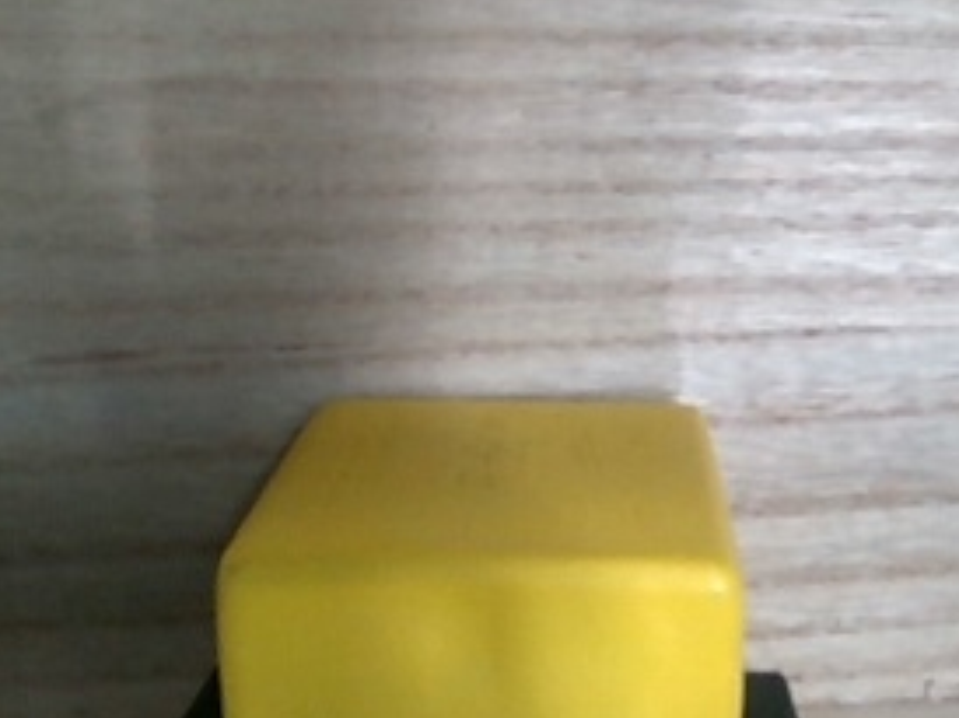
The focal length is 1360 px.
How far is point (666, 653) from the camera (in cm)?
12.5
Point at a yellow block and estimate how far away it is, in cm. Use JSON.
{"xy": [474, 597], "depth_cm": 12.4}
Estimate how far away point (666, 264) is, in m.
0.166
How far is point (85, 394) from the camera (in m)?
0.162
